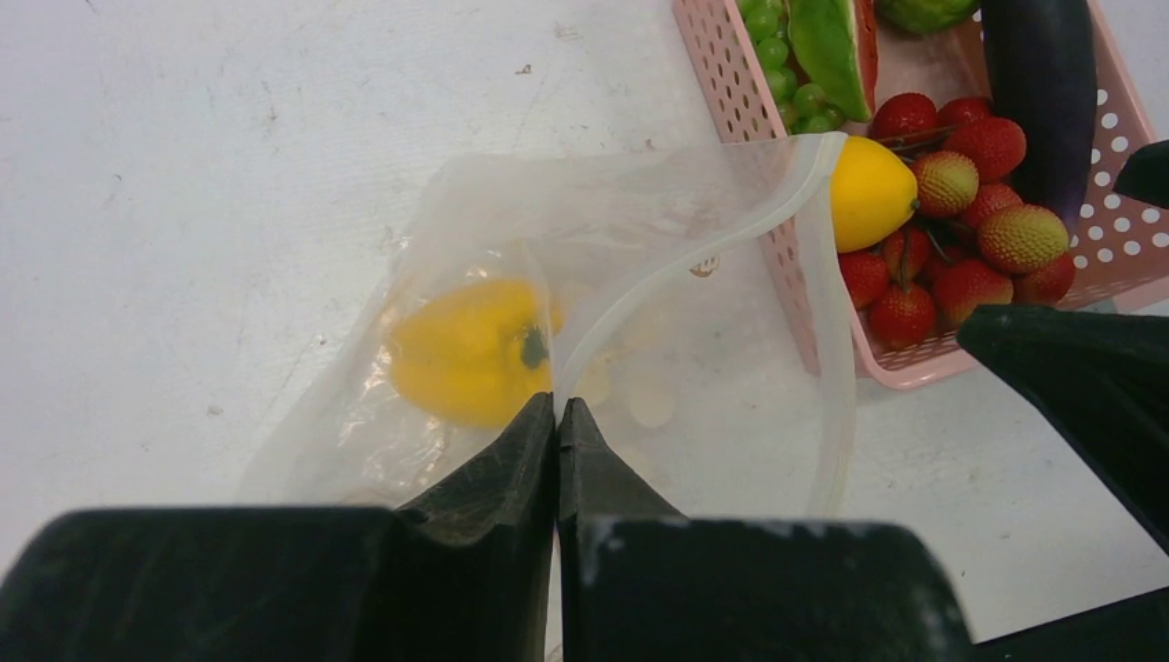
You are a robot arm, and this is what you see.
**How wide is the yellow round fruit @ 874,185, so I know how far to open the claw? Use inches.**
1.8 inches

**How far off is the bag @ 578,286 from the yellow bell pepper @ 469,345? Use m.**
0.104 metres

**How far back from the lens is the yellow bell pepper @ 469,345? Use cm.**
27.8 centimetres

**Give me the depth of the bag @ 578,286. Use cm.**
36.2 centimetres

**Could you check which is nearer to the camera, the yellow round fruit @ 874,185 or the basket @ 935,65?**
the yellow round fruit

